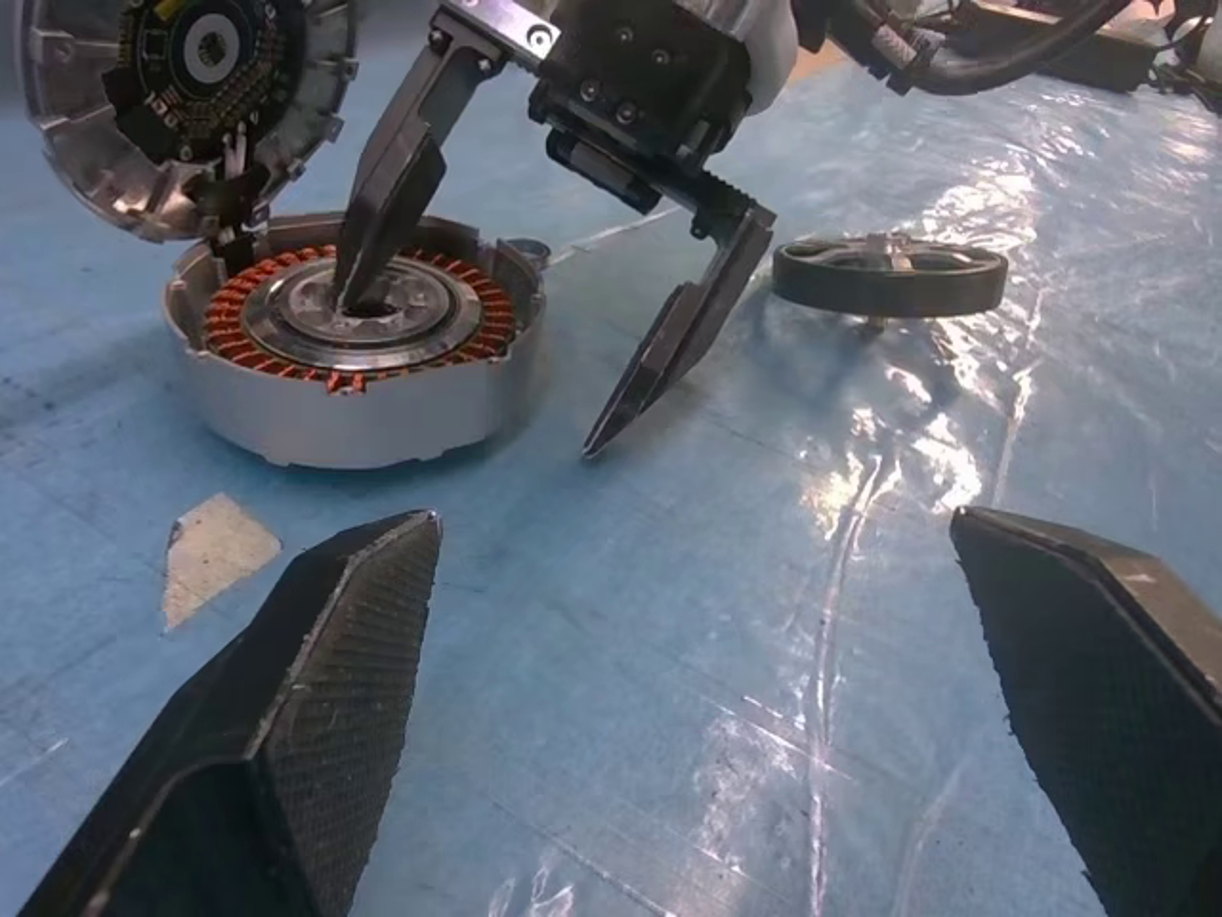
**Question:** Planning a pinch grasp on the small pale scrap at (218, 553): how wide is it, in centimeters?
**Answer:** 2.4cm

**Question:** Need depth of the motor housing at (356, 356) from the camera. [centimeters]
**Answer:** 17.8cm

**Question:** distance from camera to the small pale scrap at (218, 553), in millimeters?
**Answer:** 167mm

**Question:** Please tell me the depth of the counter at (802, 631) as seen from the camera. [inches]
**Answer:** 6.6in

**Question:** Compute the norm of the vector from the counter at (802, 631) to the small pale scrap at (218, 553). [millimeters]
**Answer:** 132mm

